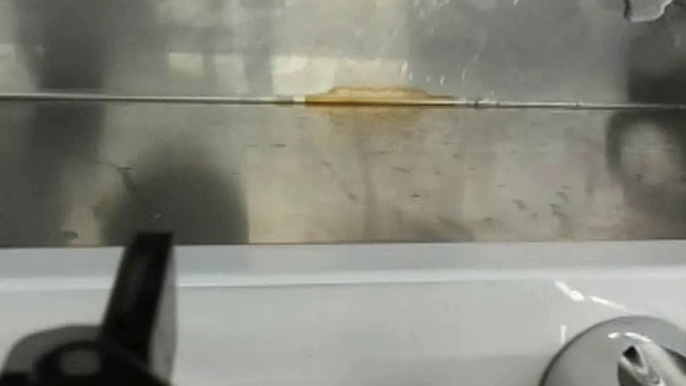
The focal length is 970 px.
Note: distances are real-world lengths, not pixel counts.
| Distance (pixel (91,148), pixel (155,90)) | 6.6 cm |
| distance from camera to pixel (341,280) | 26.7 cm |
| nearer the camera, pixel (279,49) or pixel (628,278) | pixel (628,278) |
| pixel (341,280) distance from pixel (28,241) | 8.9 cm |
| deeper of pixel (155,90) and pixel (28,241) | pixel (155,90) |
